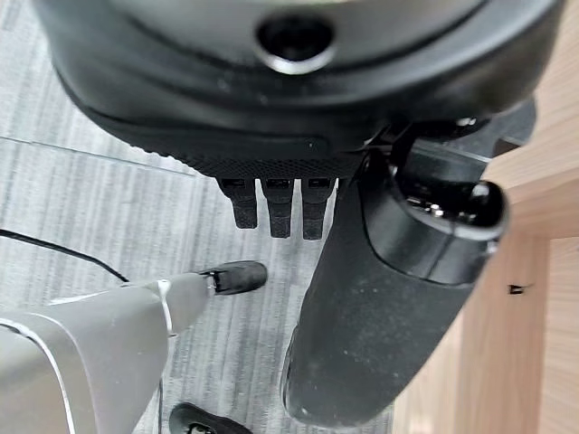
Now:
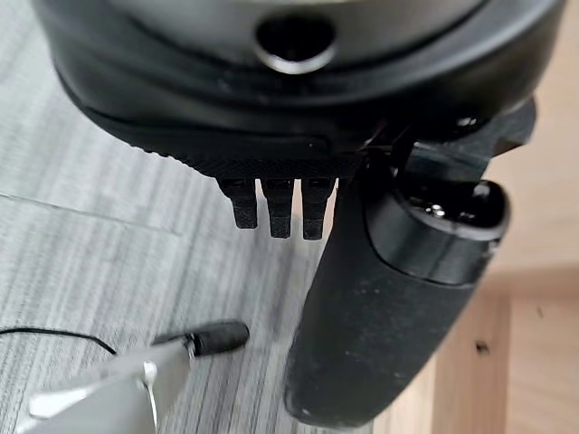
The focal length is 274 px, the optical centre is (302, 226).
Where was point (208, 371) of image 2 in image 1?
[230, 308]
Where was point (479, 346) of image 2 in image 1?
[512, 287]
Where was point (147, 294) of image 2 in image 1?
[167, 235]
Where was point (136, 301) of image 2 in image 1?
[157, 241]
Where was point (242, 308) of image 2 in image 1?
[259, 251]
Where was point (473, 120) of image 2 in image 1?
on the gripper
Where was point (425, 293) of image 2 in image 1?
on the gripper
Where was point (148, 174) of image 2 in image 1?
hidden
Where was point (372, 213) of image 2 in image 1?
on the gripper
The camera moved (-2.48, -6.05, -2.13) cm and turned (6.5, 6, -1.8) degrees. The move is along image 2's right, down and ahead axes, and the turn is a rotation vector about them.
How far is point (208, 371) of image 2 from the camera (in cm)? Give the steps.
Same point in image 1: (230, 308)
Lens distortion: small
Corrected for the turn = (230, 308) rotated by (-6.5, -6, 1.8) degrees = (191, 344)
Shift in y = 344 − 371 = -27 px
Pixels from centre = 344 − 226 = 118 px
Depth = (focal length × move down − pixels from centre × move ahead) ÷ shift = (274 × (-6.05) − 118 × (-2.13)) ÷ (-27) = (-1657.7 − (-251.34)) ÷ (-27) = -1406.36 ÷ (-27) = 52.1 cm
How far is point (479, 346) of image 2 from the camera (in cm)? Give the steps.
Same point in image 1: (512, 287)
Lens distortion: small
Corrected for the turn = (512, 287) rotated by (-6.5, -6, 1.8) degrees = (473, 321)
Shift in y = 321 − 346 = -25 px
Pixels from centre = 321 − 226 = 95 px
Depth = (focal length × move down − pixels from centre × move ahead) ÷ shift = (274 × (-6.05) − 95 × (-2.13)) ÷ (-25) = (-1657.7 − (-202.35)) ÷ (-25) = -1455.35 ÷ (-25) = 58.2 cm
